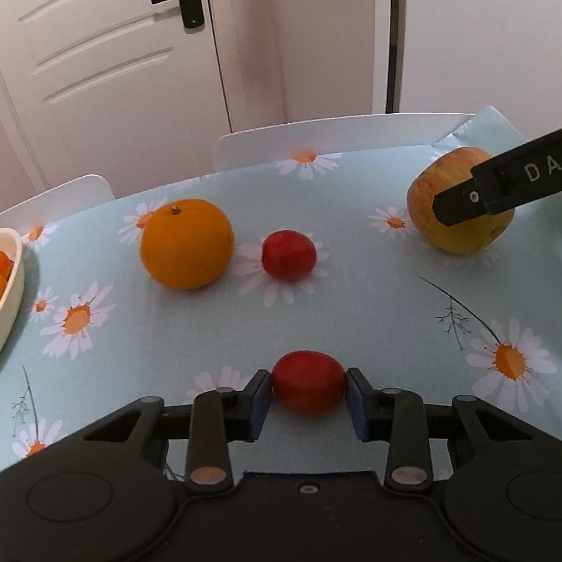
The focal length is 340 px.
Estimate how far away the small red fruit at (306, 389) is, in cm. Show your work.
Real size ≈ 2.9 cm
Edges: (300, 414), (316, 351)
Size in pixels = √((316 − 300)² + (414 − 351)²) = 65 px
Distance = focal length × real size ÷ size in pixels = 340 × 2.9 ÷ 65 = 15.2 cm
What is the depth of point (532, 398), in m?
0.152
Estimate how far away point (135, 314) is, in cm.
19.8
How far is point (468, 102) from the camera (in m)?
0.345
